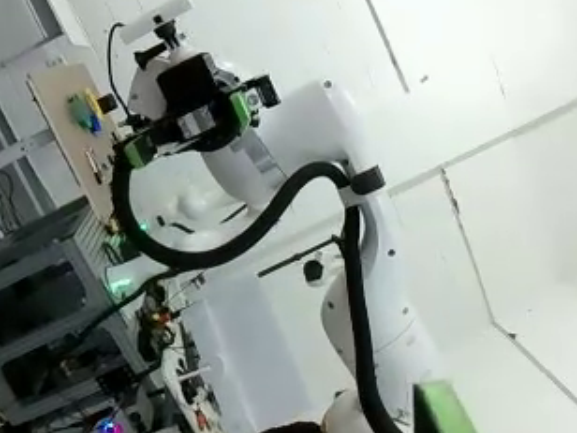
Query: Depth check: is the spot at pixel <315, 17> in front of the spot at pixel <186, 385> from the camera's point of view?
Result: no
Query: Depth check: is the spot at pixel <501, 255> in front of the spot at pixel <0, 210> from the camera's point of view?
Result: no
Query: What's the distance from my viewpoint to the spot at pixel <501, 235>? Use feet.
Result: 14.7 ft
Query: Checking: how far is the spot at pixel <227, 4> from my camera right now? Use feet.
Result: 13.2 ft
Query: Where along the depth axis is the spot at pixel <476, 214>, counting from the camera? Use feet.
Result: 14.6 ft
